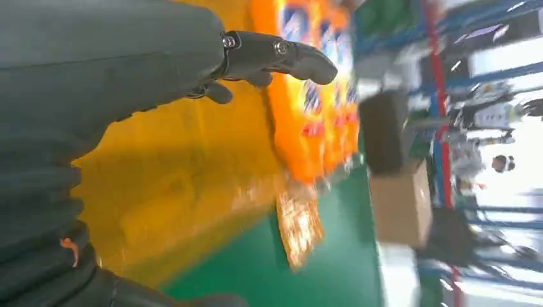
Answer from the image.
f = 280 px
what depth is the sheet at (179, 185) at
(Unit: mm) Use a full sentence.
The depth of the sheet at (179, 185) is 278 mm.
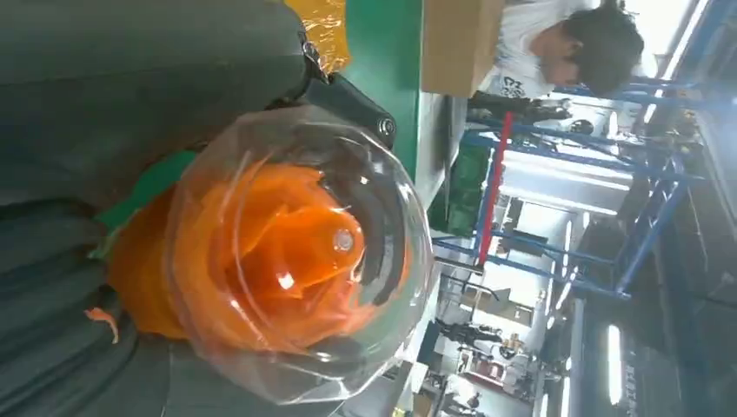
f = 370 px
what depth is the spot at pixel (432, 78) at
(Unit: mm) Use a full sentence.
The depth of the spot at pixel (432, 78) is 891 mm.
